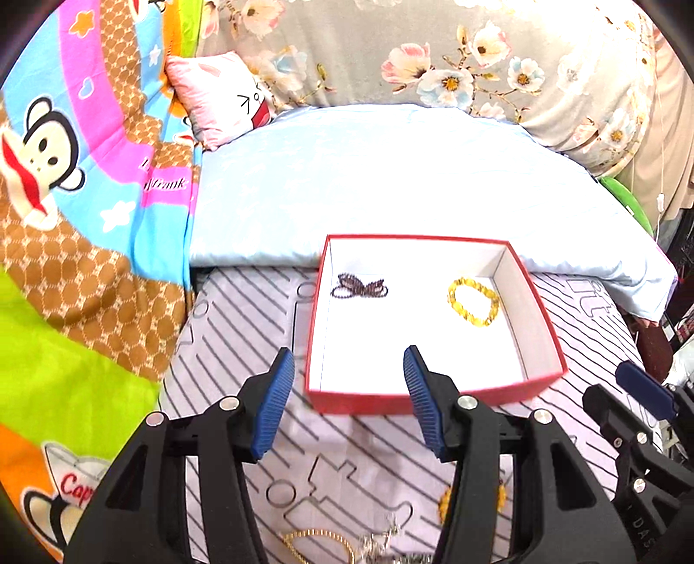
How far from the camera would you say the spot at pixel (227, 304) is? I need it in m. 0.312
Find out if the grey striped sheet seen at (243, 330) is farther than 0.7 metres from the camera no
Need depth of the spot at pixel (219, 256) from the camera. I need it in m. 0.330
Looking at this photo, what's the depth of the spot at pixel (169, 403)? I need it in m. 0.216
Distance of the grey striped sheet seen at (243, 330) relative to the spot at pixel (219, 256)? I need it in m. 0.114
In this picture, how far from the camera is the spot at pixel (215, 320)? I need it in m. 0.295
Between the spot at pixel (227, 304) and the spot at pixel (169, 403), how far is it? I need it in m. 0.144
